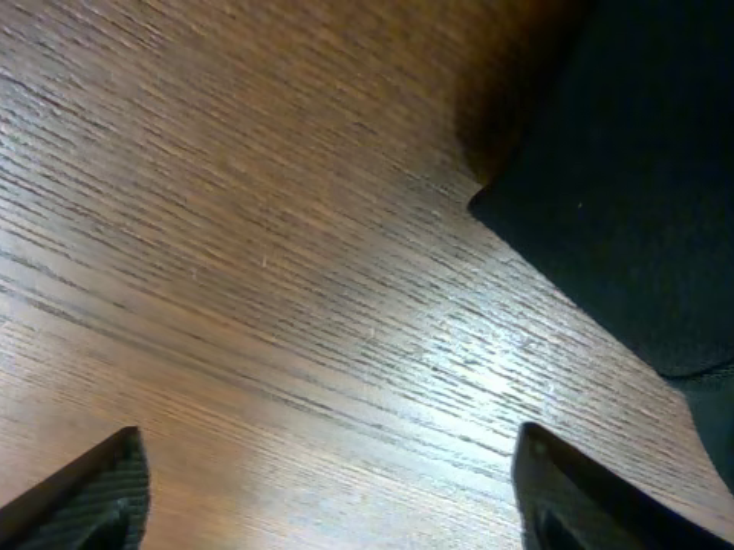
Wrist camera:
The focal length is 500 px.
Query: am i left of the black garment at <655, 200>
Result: yes
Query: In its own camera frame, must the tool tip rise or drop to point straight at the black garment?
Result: up
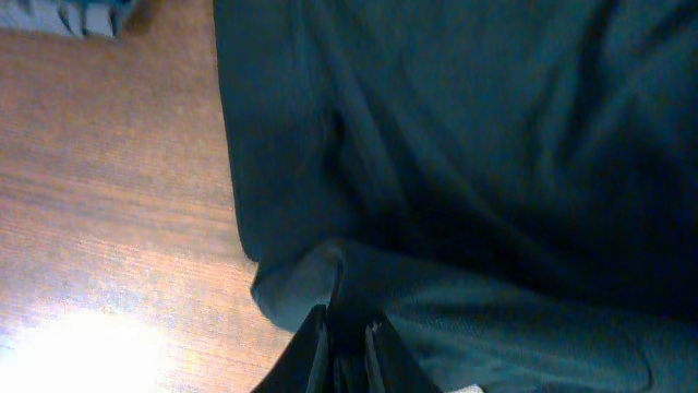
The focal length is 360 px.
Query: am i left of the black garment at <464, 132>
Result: yes
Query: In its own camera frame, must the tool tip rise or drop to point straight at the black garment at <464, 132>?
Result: up
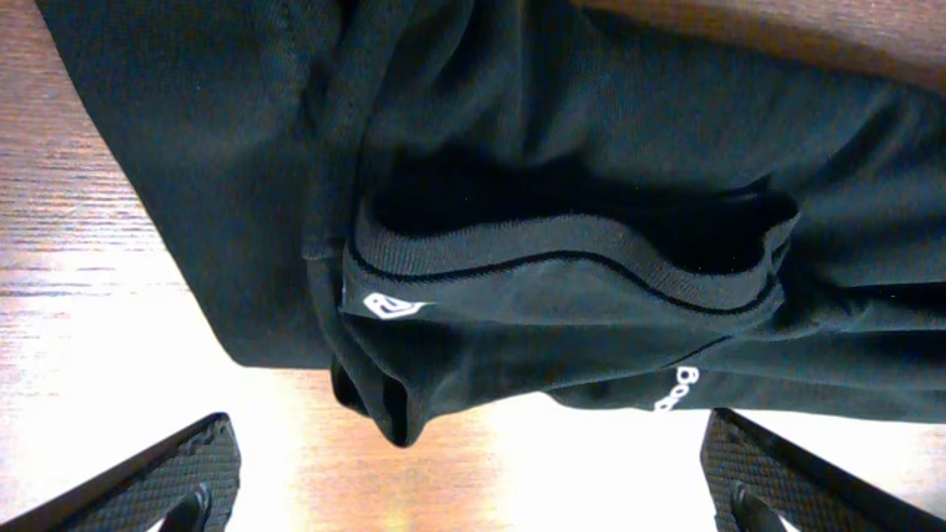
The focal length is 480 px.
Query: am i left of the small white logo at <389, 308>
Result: no
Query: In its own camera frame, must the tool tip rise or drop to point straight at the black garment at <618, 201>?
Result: up
